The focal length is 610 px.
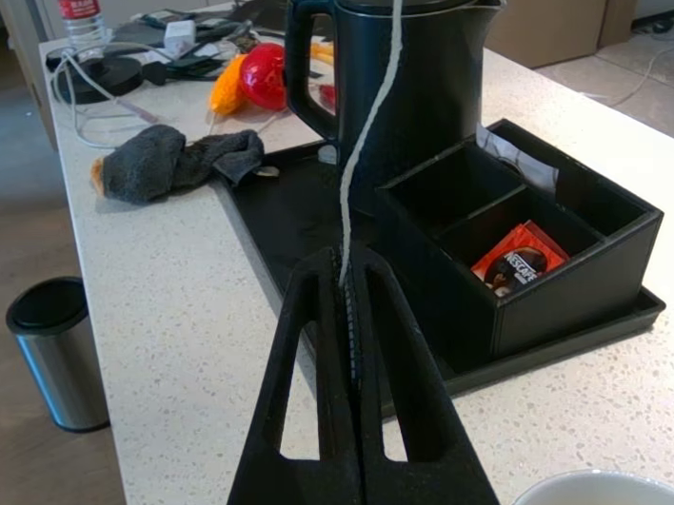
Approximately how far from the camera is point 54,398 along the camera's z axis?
1379 mm

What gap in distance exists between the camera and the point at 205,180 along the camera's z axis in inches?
26.09

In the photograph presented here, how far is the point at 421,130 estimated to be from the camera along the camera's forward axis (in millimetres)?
519

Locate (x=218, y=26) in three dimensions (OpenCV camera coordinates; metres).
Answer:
(-0.198, -0.370, 1.012)

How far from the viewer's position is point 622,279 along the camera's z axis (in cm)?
41.2

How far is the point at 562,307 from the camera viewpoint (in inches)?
15.87

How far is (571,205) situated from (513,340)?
11.0 cm

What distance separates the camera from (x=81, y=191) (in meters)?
0.67

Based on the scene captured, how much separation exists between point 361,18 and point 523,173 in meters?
0.17

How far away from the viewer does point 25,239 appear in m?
2.12

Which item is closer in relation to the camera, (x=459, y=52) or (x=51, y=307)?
(x=459, y=52)

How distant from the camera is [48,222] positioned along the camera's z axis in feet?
7.19

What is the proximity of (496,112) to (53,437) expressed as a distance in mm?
1260

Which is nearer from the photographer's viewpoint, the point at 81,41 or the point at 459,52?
the point at 459,52

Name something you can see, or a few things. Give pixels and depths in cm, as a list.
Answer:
- black kettle (421, 68): 48.7 cm
- red packet (521, 260): 43.4 cm

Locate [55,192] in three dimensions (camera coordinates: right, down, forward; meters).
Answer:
(-1.115, -0.236, 2.350)

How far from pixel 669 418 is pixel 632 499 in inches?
6.28
